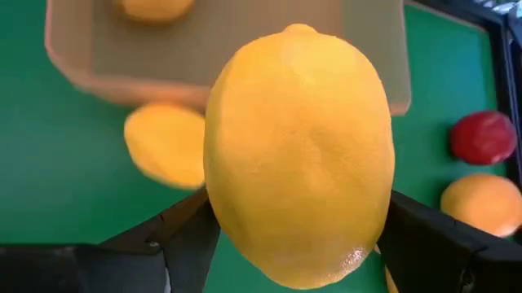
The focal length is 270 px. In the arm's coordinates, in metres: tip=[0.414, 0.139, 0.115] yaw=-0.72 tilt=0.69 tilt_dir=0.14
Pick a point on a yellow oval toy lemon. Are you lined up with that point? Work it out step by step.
Yellow oval toy lemon: pixel (301, 155)
Going straight down, the gripper lands at: (287, 194)
Error right in the image ≈ -0.018 m (measured in the arm's xy plane; from this camera angle, the point appears right of the landing spot)
Error up in the image ≈ 0.012 m
Image right, in the arm's axes = (cos(yaw), sin(yaw)) = (cos(-0.72), sin(-0.72)) = (0.752, -0.659)
Image up, in the arm's axes = (-sin(yaw), cos(yaw)) = (0.659, 0.752)
Move = error right × image right + error up × image up = -0.018 × (0.752, -0.659) + 0.012 × (0.659, 0.752) = (-0.006, 0.021) m
Goal = tip + move = (0.414, 0.139) + (-0.006, 0.021) = (0.408, 0.160) m
Length of the move = √((-0.006)² + 0.021²) = 0.022 m
Lined up (within 0.02 m)? 0.022 ≥ 0.02, so no
